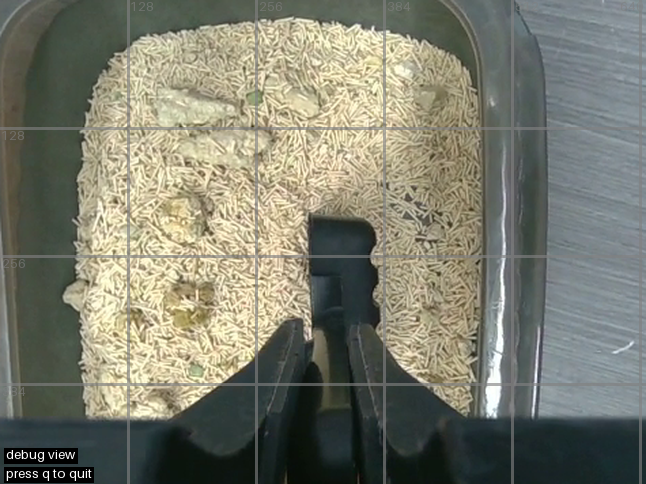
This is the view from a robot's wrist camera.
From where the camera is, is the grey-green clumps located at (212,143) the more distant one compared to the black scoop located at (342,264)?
yes
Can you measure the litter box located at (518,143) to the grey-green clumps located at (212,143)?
16.0cm
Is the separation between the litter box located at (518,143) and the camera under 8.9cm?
no
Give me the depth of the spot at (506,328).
20.8cm
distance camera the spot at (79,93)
30.1cm
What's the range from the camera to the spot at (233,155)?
28.9cm
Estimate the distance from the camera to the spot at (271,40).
29.7cm
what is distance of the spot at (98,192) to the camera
29.9cm
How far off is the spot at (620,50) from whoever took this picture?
28.4cm
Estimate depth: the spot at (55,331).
29.2cm
